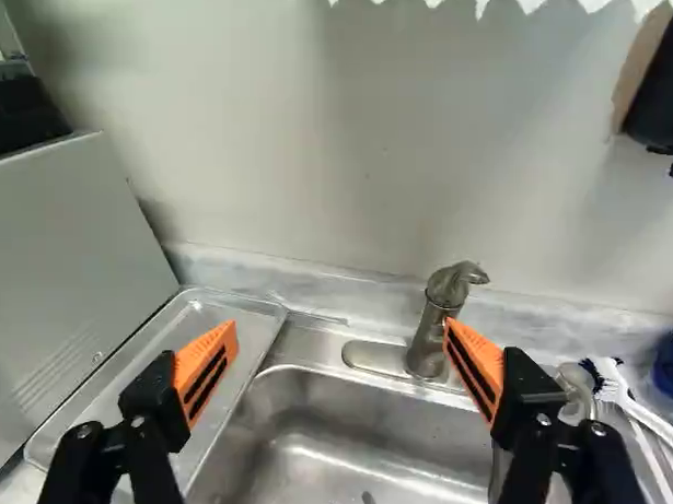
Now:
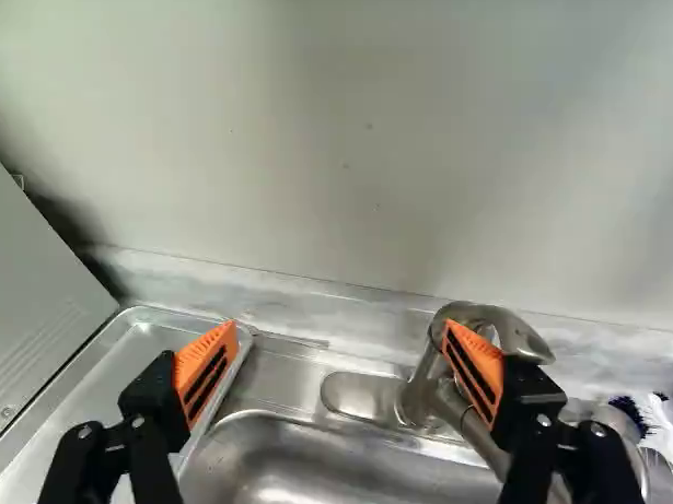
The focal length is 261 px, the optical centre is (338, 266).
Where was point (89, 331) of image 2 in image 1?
[157, 304]
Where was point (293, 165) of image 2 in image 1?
[329, 176]
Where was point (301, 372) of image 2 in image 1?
[325, 340]
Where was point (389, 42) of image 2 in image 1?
[397, 99]
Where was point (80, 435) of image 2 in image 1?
on the gripper
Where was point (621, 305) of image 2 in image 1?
[576, 284]
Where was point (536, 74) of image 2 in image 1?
[491, 119]
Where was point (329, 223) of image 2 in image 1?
[352, 219]
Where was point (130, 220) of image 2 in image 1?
[196, 218]
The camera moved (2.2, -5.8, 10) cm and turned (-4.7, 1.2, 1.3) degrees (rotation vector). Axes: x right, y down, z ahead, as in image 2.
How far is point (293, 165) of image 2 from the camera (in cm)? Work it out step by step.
Same point in image 1: (329, 176)
Lens distortion: small
Corrected for the turn = (329, 176) rotated by (4.7, -1.2, -1.3) degrees = (321, 151)
Parallax in x = 321 - 293 = 28 px
Pixels from centre = 321 - 338 = -17 px
Depth = (focal length * move right - pixels from centre * move ahead) / parallax = (261 * 2.2 - (-17) * 10) / 28 = (574.2 - (-170)) / 28 = 744.2 / 28 = 26.6 cm
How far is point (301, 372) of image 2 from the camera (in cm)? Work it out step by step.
Same point in image 1: (325, 340)
Lens distortion: small
Corrected for the turn = (325, 340) rotated by (4.7, -1.2, -1.3) degrees = (321, 318)
Parallax in y = 318 - 372 = -54 px
Pixels from centre = 318 - 266 = 52 px
Depth = (focal length * move down - pixels from centre * move ahead) / parallax = (261 * (-5.8) - 52 * 10) / (-54) = (-1513.8 - 520) / (-54) = -2033.8 / (-54) = 37.7 cm
